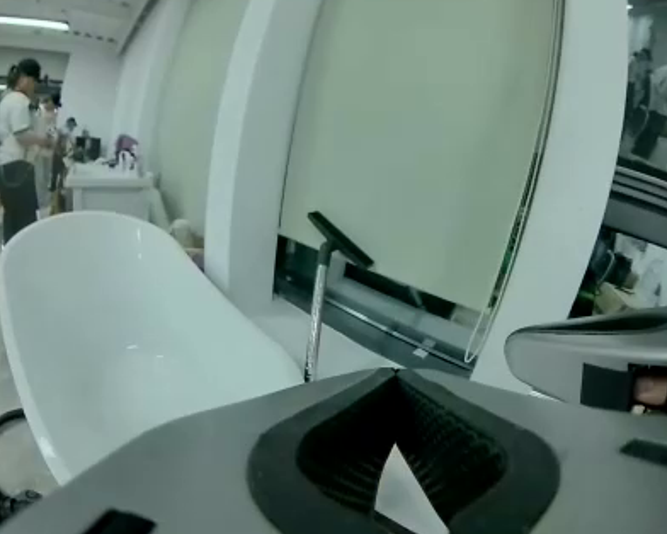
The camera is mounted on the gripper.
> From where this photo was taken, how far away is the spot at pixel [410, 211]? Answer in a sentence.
The camera is separated from the spot at pixel [410, 211] by 632 mm.
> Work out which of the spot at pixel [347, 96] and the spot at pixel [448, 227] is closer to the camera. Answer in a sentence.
Checking the spot at pixel [347, 96] against the spot at pixel [448, 227], the one with less depth is the spot at pixel [448, 227].
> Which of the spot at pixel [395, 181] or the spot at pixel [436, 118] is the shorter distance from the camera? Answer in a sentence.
In the depth comparison of the spot at pixel [395, 181] and the spot at pixel [436, 118], the closer one is the spot at pixel [436, 118].
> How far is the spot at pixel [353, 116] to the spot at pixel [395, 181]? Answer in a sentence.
The real-world distance between the spot at pixel [353, 116] and the spot at pixel [395, 181] is approximately 251 mm.
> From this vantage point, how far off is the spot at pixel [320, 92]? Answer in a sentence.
In camera coordinates, the spot at pixel [320, 92] has a depth of 758 mm.
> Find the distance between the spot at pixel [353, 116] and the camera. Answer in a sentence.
The depth of the spot at pixel [353, 116] is 692 mm.
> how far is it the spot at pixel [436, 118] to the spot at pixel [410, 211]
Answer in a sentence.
Going straight from the spot at pixel [436, 118] to the spot at pixel [410, 211] covers 249 mm.
